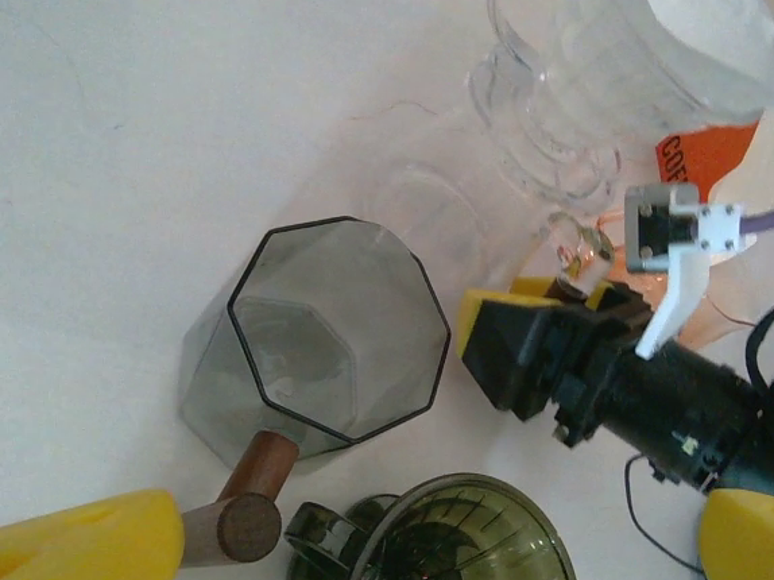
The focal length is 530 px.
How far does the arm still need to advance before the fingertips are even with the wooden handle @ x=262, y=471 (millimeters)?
61 mm along the approach axis.

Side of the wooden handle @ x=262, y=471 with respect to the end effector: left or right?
Pretty sure it's left.

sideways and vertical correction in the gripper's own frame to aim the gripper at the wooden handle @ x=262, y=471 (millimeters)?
Move 56 mm left and 45 mm down.

